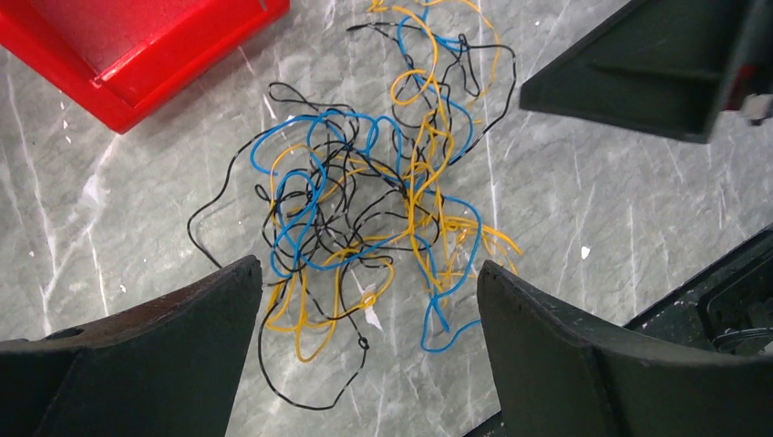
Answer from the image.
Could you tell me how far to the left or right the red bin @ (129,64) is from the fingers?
Left 12.0cm

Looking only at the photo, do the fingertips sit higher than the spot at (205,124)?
No

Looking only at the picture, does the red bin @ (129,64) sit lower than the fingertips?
No

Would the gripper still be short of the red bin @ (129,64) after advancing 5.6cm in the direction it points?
Yes

